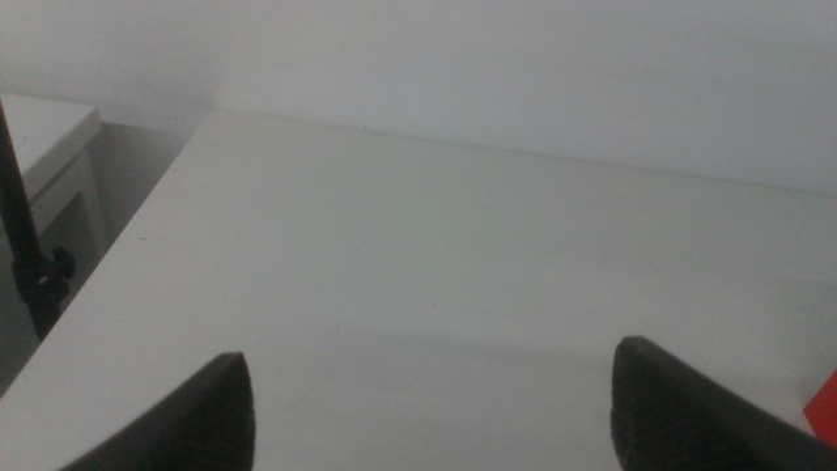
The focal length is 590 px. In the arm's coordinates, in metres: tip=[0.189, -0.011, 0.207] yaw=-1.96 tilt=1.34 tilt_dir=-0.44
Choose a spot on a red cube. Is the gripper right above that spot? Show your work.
Red cube: at (825, 408)
Where the gripper would land: below the picture
Error right in the picture ≈ 0.284 m
Error up in the picture ≈ 0.162 m
Picture right, in the arm's axes = (cos(yaw), sin(yaw)) = (cos(-1.96), sin(-1.96)) = (-0.379, -0.925)
Picture up, in the arm's axes = (-sin(yaw), cos(yaw)) = (0.925, -0.379)
Move = error right × picture right + error up × picture up = 0.284 × (-0.379, -0.925) + 0.162 × (0.925, -0.379) = (0.042, -0.324) m
Target = tip + move = (0.189, -0.011) + (0.042, -0.324) = (0.231, -0.335) m
Distance to move = √(0.042² + (-0.324)²) = 0.327 m
Lined up (within 0.02 m)? 0.327 ≥ 0.02, so no
